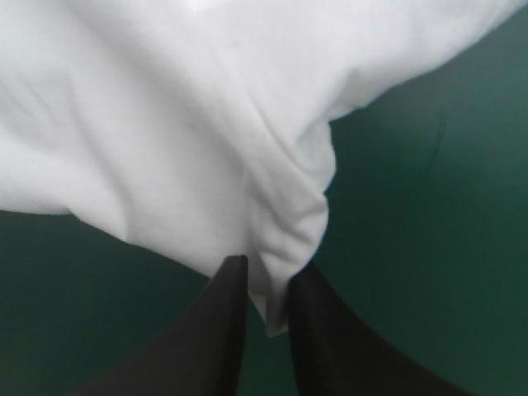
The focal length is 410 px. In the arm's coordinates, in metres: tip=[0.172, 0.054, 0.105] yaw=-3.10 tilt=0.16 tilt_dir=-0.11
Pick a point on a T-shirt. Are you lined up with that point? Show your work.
T-shirt: at (166, 124)
Going straight down, the gripper lands at: (279, 240)
Gap right in the image ≈ -0.038 m
Gap up in the image ≈ 0.043 m
Image right, in the arm's axes = (cos(yaw), sin(yaw)) = (cos(-3.10), sin(-3.10)) = (-0.999, -0.042)
Image up, in the arm's axes = (-sin(yaw), cos(yaw)) = (0.042, -0.999)
Move = gap right × image right + gap up × image up = -0.038 × (-0.999, -0.042) + 0.043 × (0.042, -0.999) = (0.040, -0.041) m
Target = tip + move = (0.172, 0.054) + (0.040, -0.041) = (0.212, 0.013) m
Distance to move = √(0.040² + (-0.041)²) = 0.057 m
Lined up (within 0.02 m)? 0.057 ≥ 0.02, so no
